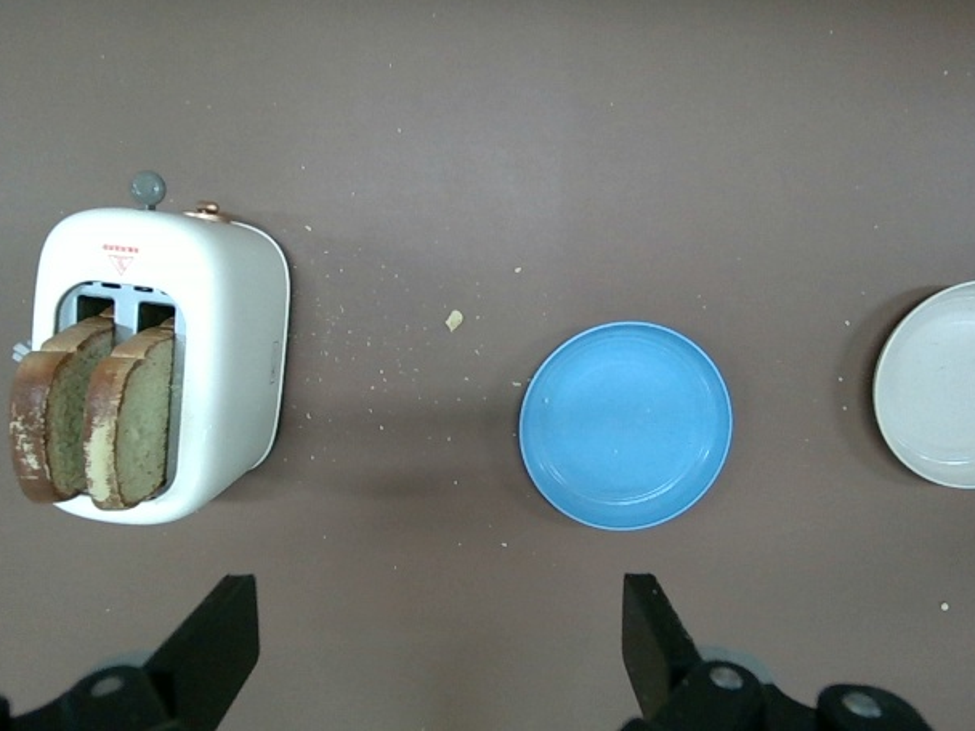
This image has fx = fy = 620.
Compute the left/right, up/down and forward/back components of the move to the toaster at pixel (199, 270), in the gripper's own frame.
left 18.0 centimeters, then up 9.6 centimeters, then forward 26.2 centimeters

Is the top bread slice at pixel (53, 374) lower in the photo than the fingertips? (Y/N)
N

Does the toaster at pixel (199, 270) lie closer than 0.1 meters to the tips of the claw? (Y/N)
N

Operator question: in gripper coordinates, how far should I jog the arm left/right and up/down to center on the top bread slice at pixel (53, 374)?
left 24.0 centimeters, then up 3.3 centimeters

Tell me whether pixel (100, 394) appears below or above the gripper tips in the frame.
above

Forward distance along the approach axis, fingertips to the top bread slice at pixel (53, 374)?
19.8 centimeters

